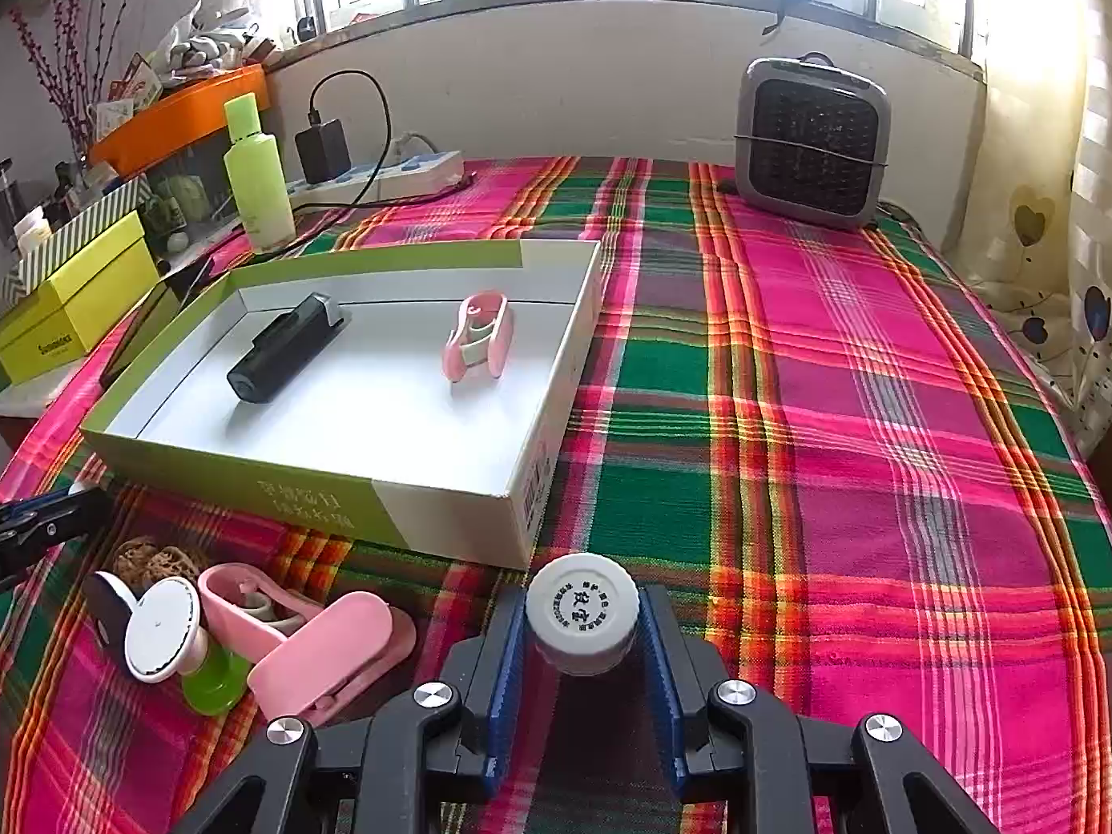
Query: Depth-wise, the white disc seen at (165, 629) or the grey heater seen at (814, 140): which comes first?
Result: The white disc
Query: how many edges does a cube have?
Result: a cube has 12 edges.
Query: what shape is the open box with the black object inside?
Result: it's a shallow rectangle.
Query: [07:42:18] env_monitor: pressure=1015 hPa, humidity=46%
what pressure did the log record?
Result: the log recorded a pressure of 1015 hPa.
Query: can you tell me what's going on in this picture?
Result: a robot gripper is holding something with a round white cap over a table with a bright plaid cloth, with an open shallow box, some pink clips and other odds and ends around it.
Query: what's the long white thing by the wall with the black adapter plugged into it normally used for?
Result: powering several plugged-in devices
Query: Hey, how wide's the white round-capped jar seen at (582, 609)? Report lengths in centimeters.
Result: About 2.7 cm
